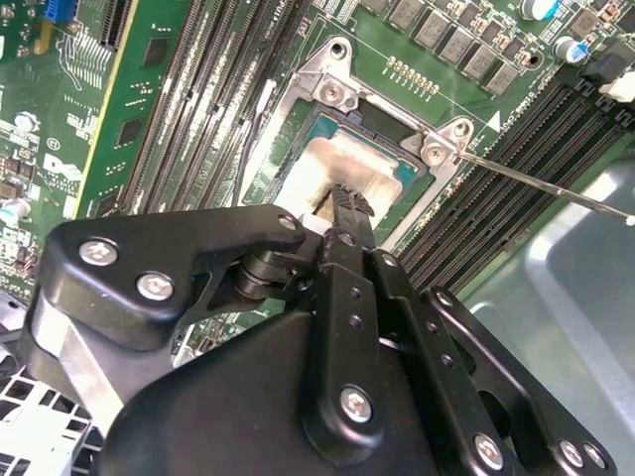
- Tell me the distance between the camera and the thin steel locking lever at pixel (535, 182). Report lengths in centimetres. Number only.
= 11.5
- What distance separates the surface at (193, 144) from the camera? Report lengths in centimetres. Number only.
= 15.5
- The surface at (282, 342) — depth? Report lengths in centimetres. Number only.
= 7.5
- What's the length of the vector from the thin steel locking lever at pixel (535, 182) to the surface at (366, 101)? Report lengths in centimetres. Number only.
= 6.4
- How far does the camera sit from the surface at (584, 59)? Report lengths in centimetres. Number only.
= 13.3
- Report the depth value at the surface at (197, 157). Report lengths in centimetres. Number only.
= 15.8
